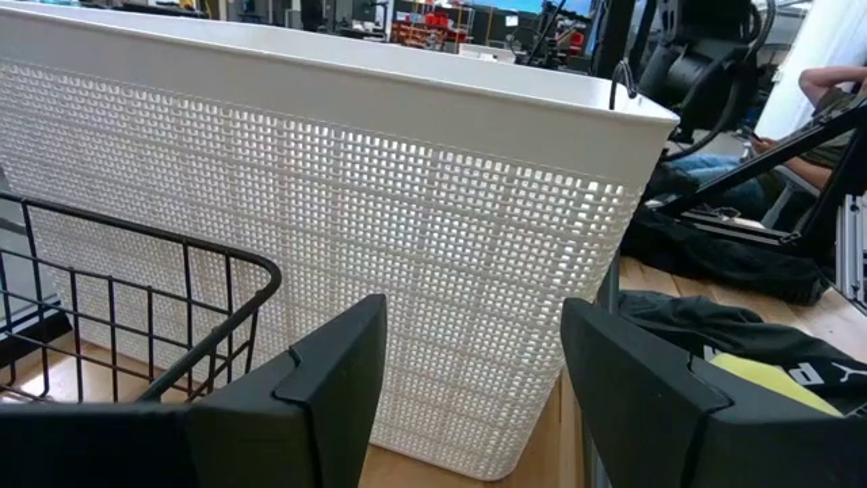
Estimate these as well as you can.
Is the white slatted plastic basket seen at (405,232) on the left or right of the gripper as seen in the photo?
Easy: left.
